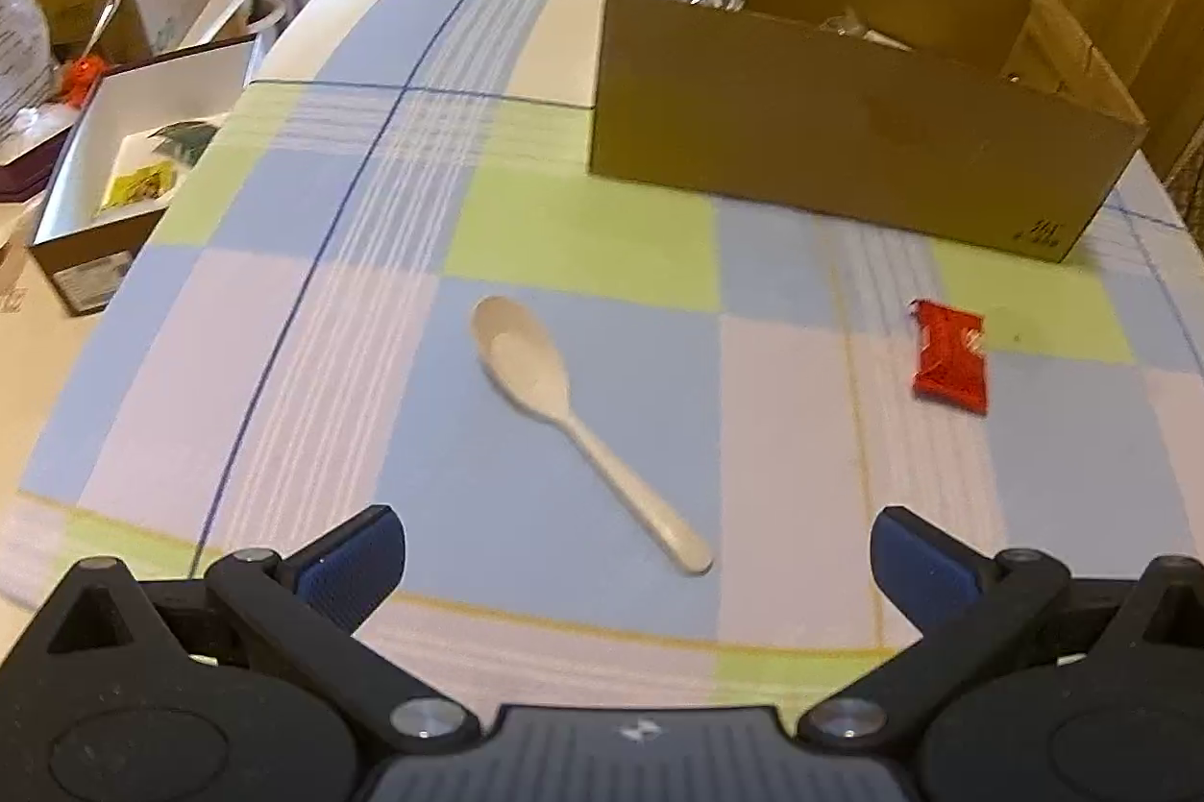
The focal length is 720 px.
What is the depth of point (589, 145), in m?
0.413
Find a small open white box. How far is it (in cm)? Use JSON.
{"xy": [135, 158], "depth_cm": 75.3}
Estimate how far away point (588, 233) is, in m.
0.400
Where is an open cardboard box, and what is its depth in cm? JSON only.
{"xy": [846, 130], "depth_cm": 38.1}
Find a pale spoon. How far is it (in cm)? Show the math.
Pixel: (528, 367)
Edges: (478, 301), (674, 564)
Span in pixels = √((674 − 478)² + (564 − 301)²) = 328 px
Real span ≈ 14.8 cm
Depth = focal length × real span ÷ span in pixels = 720 × 14.8 ÷ 328 = 32.5 cm
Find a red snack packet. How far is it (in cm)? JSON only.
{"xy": [950, 355], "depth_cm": 35.4}
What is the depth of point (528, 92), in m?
0.478
